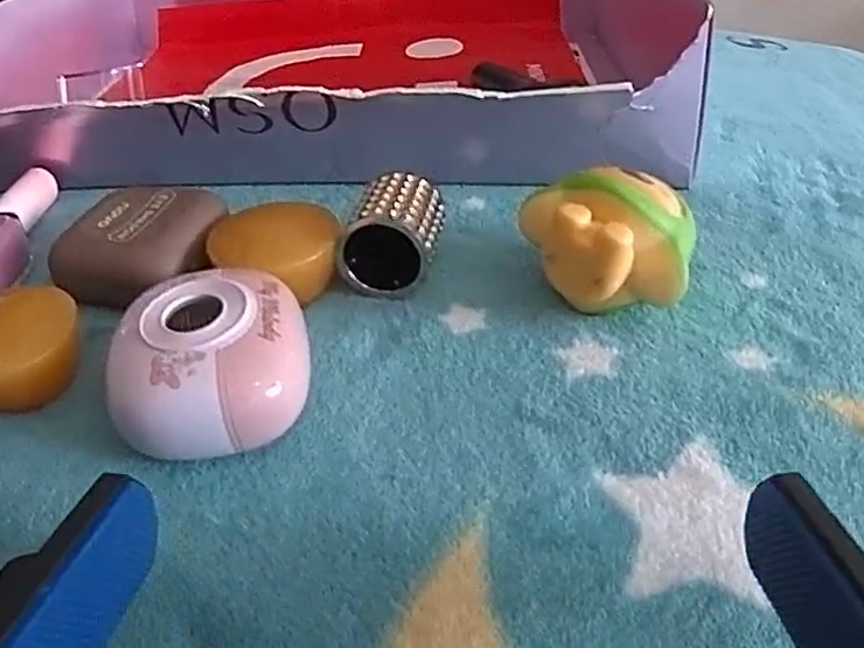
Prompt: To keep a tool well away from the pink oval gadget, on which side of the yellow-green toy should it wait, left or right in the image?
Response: right

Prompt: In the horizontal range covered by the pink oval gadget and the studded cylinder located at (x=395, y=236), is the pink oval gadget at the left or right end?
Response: left

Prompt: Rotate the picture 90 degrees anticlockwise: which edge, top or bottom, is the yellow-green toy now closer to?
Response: top

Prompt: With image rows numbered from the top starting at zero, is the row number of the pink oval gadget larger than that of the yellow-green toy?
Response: yes

